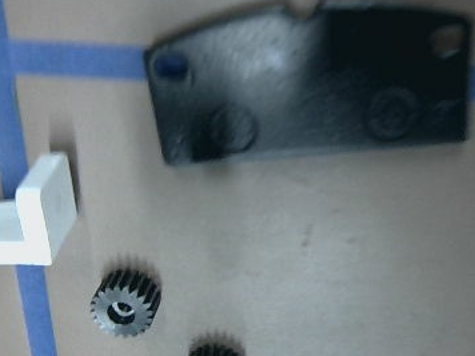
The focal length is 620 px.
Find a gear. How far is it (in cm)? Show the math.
Location: (127, 299)
Endpoints: (112, 333), (138, 272)
Apparent size = sqrt((138 - 112)^2 + (333 - 272)^2) = 66 px
Physical size: about 2.6 cm
Depth = focal length * physical size / apparent size = 620 * 2.6 / 66 = 24.4 cm
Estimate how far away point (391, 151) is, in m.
0.21
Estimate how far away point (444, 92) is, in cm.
19.1
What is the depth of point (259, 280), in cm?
23.6
